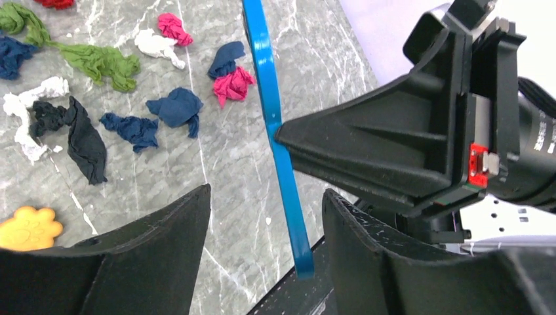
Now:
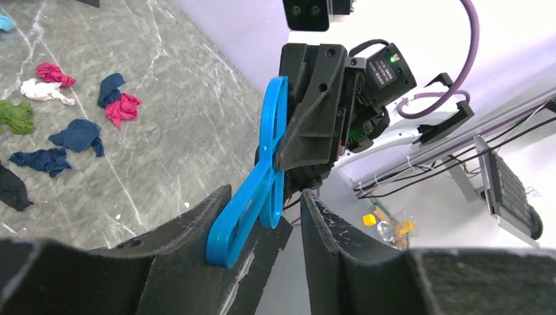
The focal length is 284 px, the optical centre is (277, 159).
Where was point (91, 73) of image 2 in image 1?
[212, 34]
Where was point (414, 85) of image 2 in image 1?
out of view
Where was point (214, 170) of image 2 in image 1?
[311, 184]
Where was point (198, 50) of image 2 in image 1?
[333, 31]
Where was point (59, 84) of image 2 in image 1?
[175, 42]
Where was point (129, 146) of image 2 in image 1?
[226, 131]
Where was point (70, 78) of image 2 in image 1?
[188, 36]
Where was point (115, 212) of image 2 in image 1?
hidden
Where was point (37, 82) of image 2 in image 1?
[153, 34]
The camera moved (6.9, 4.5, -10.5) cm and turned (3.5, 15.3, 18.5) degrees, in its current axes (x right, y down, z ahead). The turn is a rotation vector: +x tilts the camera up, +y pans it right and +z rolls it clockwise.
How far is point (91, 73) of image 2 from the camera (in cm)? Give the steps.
In image 1: (212, 34)
Lens distortion: small
Without the rotation = (212, 34) rotated by (-3.5, -15.3, -18.5) degrees = (90, 82)
Shift in y = 82 - 73 = 9 px, too small to triangulate
Depth ≈ 46.5 cm
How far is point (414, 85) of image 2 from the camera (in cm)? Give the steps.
In image 1: out of view, so can't triangulate
Depth ≈ 30.3 cm
